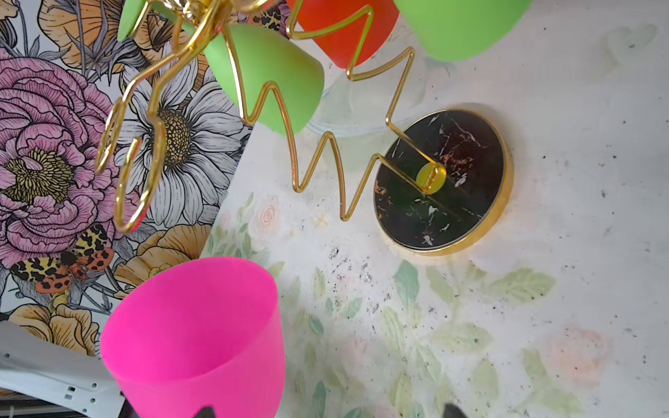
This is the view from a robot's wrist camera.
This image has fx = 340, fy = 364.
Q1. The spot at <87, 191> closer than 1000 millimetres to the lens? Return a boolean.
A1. True

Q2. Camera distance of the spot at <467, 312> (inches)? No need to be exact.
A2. I'd estimate 13 inches.

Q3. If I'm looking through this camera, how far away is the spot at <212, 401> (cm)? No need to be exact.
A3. The depth is 15 centimetres.

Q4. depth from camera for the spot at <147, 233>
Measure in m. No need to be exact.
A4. It's 0.72 metres away.

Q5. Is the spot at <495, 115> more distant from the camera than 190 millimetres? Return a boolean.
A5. True

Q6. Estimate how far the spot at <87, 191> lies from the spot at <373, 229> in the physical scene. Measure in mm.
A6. Around 544 millimetres, point to point.

